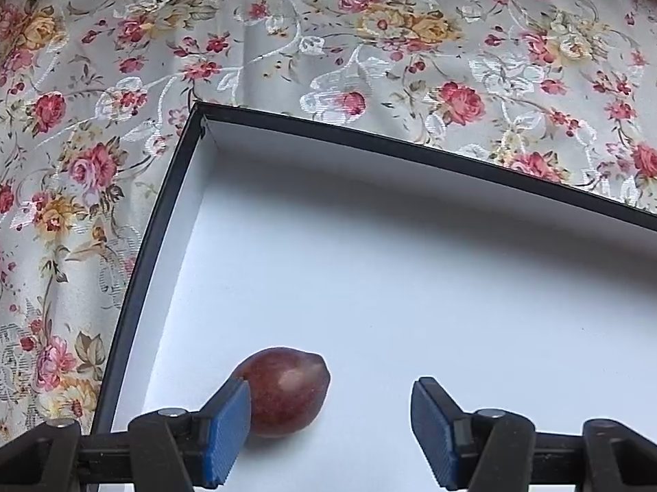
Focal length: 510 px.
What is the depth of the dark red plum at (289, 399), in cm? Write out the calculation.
Real span ~ 3.3 cm
Edges: (272, 348), (299, 430)
Apparent span = sqrt((299 - 272)**2 + (430 - 348)**2) = 86 px
Depth = focal length * real span / apparent span = 510 * 3.3 / 86 = 19.6 cm
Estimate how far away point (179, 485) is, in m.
0.072
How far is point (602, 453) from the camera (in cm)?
7.9
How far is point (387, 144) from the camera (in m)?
0.197
